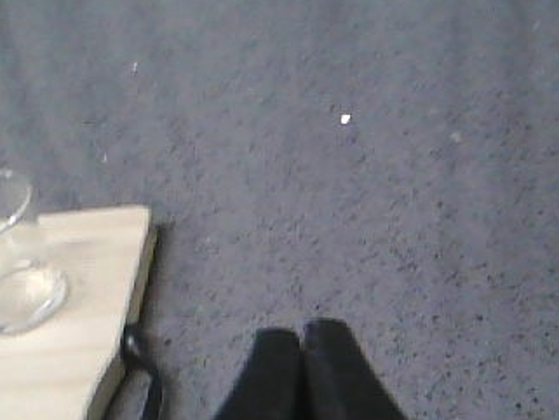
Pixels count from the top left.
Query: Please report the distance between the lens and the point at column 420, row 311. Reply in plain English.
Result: Depth: 40.2cm.
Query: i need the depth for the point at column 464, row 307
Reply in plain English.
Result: Estimated at 40.0cm.
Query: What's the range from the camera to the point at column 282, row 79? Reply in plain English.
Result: About 58.3cm.
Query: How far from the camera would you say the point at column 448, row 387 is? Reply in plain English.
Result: Looks like 36.7cm.
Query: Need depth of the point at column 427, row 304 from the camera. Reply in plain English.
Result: Maybe 40.4cm.
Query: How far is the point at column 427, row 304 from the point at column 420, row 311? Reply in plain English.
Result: Around 0.5cm, point to point.
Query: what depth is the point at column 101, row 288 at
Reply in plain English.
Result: Around 42.1cm.
